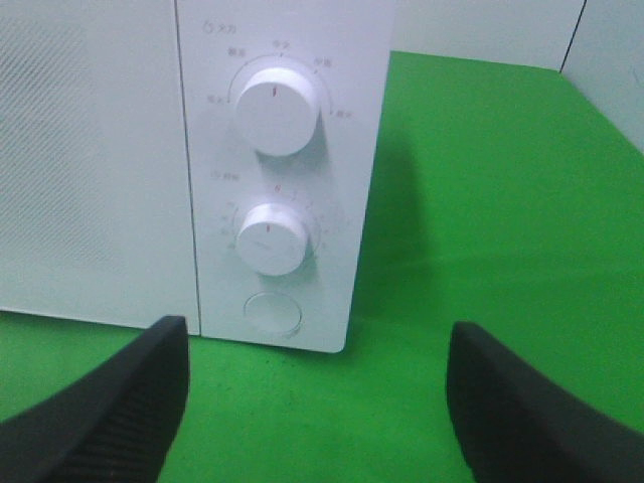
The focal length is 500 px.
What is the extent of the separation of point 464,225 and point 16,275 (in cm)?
38.4

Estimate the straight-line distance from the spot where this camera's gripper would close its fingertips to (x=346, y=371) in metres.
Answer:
0.224

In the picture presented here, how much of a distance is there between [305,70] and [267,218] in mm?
75

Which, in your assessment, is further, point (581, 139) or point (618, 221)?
point (581, 139)

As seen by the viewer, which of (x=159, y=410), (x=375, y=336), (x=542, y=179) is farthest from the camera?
(x=542, y=179)

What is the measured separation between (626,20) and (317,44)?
0.757 m

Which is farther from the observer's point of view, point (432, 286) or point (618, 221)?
point (618, 221)

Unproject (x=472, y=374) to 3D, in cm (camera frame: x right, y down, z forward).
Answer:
(3.1, 3.2, 10.6)

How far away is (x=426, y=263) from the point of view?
1.465 feet

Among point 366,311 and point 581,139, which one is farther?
point 581,139

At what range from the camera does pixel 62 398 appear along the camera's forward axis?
7.9 cm

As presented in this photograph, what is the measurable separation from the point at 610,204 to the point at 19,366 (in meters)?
0.583

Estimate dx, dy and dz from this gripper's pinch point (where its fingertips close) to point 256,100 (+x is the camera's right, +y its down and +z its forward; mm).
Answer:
(-29, -85, 100)

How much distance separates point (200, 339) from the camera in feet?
1.115

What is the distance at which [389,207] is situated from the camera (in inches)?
20.39

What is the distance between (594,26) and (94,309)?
0.908 meters

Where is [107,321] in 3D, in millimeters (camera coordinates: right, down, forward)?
(-141, 64, 332)

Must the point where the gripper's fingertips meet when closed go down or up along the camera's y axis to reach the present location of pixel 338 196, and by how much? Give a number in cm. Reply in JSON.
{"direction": "up", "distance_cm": 4.5}

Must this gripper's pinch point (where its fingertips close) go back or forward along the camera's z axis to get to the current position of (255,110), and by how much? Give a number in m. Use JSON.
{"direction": "forward", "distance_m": 0.103}

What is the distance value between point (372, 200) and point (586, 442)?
45.8cm

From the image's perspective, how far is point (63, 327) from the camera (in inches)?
13.34

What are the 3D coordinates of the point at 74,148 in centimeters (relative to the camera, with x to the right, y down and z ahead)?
(-12.8, -3.9, 26.3)

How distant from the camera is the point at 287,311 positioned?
1.016 feet

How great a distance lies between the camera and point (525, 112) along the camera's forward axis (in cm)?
80.0

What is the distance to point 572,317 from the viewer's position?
16.02 inches

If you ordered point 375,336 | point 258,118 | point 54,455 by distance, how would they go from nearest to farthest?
point 54,455 < point 258,118 < point 375,336

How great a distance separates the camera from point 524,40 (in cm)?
95.6
